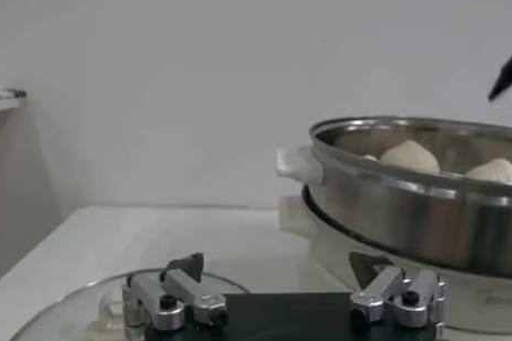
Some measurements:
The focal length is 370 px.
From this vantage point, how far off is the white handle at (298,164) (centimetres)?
Depth: 36.6 cm.

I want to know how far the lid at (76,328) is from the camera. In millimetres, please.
407 mm, roughly.

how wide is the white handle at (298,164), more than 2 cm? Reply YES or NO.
YES

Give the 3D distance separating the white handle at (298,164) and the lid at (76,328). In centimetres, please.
Close to 30.8 cm.

